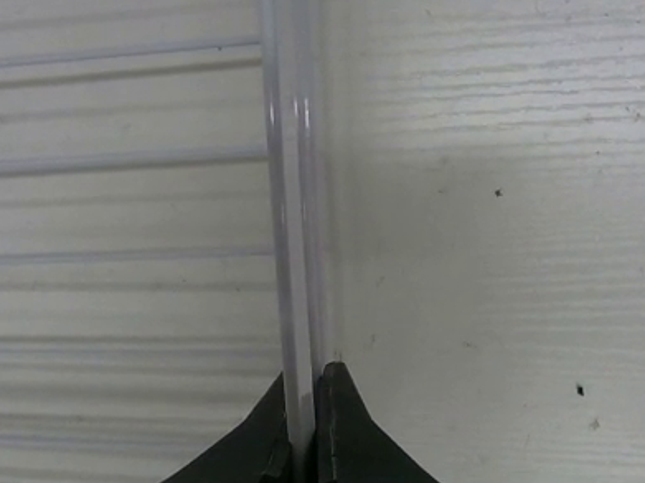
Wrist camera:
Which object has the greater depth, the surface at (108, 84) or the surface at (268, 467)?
The surface at (108, 84)
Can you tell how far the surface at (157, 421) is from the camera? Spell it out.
Twenty-three centimetres
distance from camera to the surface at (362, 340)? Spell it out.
Twenty-one centimetres
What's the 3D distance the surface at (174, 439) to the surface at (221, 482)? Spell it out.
Sixteen centimetres
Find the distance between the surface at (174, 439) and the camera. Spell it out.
Twenty-three centimetres
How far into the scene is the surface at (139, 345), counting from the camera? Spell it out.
Twenty-three centimetres
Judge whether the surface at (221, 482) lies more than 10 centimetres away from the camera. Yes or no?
No
